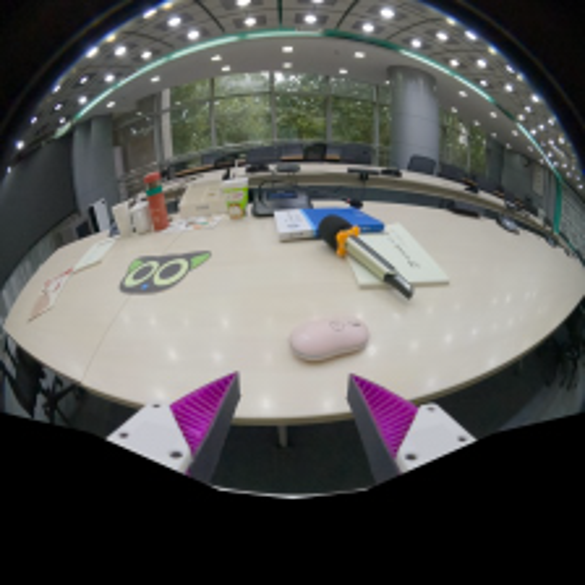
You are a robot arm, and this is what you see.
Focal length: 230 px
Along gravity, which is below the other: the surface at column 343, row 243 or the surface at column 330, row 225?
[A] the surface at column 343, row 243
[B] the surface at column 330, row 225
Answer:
[A] the surface at column 343, row 243
